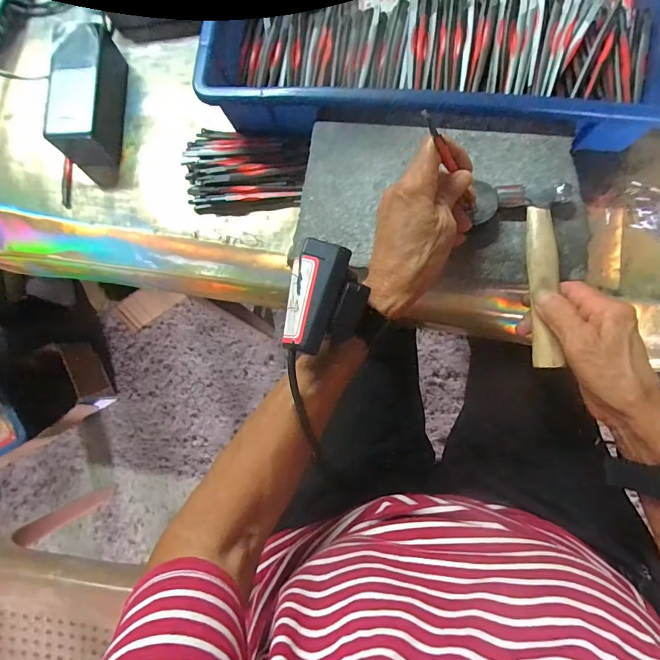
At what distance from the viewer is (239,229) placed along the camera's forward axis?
1.391ft

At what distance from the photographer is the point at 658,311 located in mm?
386

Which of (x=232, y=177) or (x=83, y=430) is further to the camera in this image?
(x=83, y=430)

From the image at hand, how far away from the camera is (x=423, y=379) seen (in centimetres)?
92.4

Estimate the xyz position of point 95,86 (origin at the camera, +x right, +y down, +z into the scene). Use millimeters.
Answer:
(-232, -241, 406)

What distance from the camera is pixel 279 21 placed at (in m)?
0.411

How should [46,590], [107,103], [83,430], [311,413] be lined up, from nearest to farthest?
[311,413] → [107,103] → [46,590] → [83,430]

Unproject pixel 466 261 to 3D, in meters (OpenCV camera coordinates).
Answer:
(0.116, -0.058, 0.349)

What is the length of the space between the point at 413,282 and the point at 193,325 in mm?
789

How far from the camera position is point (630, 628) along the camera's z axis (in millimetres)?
220

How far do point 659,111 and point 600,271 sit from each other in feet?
0.444

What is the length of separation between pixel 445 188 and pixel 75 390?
84.6cm

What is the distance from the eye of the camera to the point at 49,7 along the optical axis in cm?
47.3

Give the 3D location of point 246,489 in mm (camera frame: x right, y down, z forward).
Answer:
(-51, 97, 251)

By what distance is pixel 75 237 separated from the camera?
1.448 feet

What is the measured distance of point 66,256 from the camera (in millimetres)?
451

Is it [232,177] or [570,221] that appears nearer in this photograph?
[570,221]

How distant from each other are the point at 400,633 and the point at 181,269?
36.7 centimetres

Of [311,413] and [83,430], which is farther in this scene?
[83,430]

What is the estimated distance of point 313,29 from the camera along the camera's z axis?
411 millimetres

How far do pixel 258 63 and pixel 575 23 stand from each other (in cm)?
29.2

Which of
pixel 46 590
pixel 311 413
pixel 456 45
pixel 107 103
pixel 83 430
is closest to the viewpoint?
pixel 311 413

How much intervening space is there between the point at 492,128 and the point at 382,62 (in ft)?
0.414
